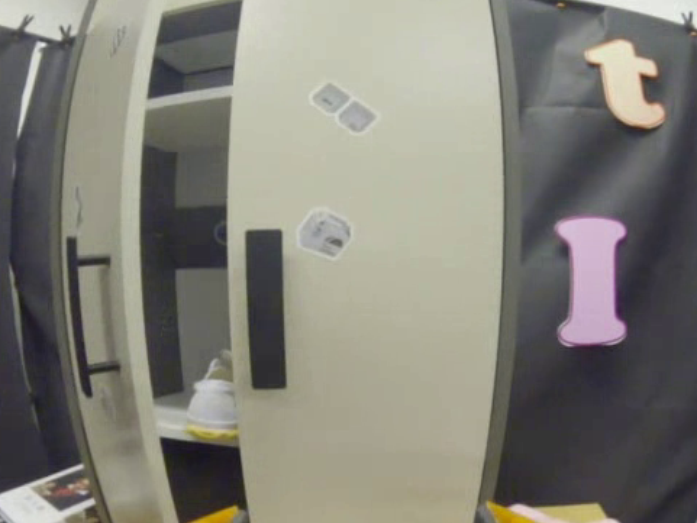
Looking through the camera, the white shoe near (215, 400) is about 454 mm away.
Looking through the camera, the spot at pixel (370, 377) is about 396 mm away.
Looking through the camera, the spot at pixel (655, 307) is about 875 mm away.
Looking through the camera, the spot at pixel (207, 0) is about 465 mm away.
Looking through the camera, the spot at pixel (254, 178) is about 377 mm away.
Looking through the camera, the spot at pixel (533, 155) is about 941 mm away.
